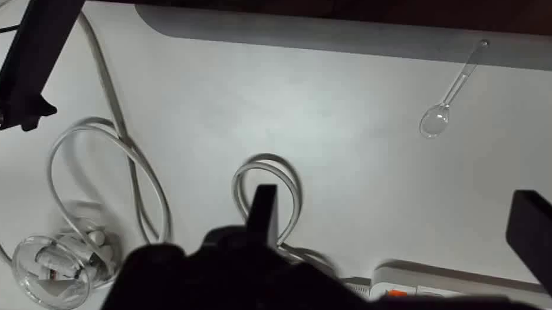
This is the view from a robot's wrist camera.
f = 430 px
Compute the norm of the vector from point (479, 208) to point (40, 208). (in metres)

0.617m

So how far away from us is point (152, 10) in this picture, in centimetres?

52.9cm

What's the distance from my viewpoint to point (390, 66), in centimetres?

47.3cm

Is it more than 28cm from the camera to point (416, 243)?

Yes

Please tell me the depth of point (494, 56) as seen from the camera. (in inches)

17.3in

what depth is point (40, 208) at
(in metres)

0.679m

